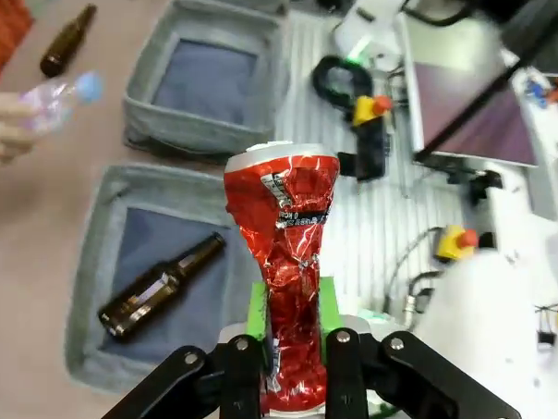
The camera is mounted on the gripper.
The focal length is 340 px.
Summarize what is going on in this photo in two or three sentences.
A gripper holds a crushed red can above a work area with grey fabric-like bins, one of which has a brown bottle in it. Another brown bottle lies at the upper left, near a hand holding a clear plastic bottle with a blue cap. On the right are white equipment, cables and red and yellow buttons.
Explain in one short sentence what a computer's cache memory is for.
It keeps frequently used data close to the processor so it can be accessed faster.
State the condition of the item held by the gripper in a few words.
Crushed and crumpled
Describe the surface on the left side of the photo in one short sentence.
It is a plain, smooth, pinkish-beige surface.
how far away is the spot at (333, 141) from the camera in this shot
0.758 metres
What's the z-distance of the squashed red can at (288, 255) from the camera?
0.138 metres
